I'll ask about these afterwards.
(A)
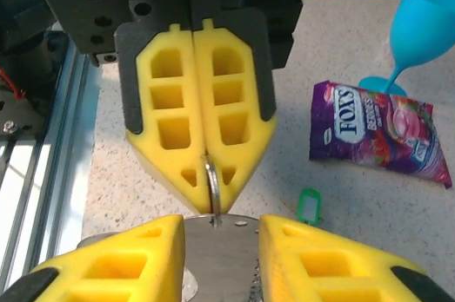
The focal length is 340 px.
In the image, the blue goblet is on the right.
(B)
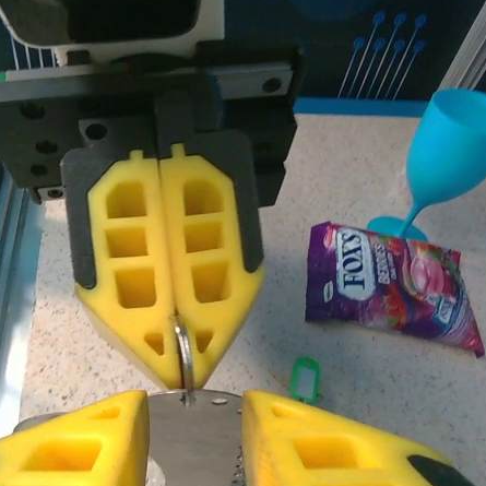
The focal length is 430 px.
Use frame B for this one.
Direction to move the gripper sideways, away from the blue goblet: left.
